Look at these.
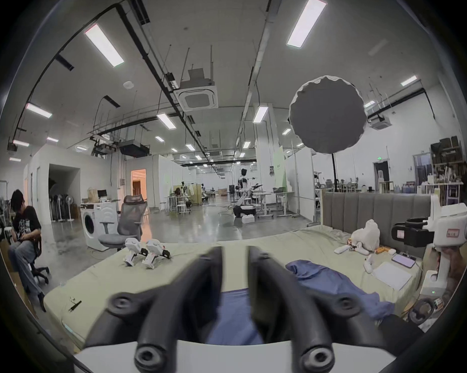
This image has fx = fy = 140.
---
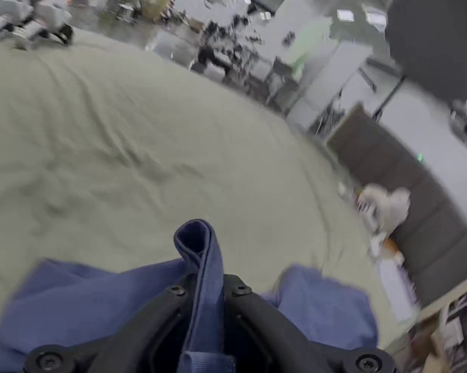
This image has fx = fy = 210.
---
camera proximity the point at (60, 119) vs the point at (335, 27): The point at (60, 119).
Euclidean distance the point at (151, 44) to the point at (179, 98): 3.86 m.
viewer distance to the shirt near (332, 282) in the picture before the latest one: 0.45 m.
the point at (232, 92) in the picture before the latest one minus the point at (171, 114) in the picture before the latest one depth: 1.00 m.
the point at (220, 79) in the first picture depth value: 4.51 m.
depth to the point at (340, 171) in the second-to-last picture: 7.79 m.
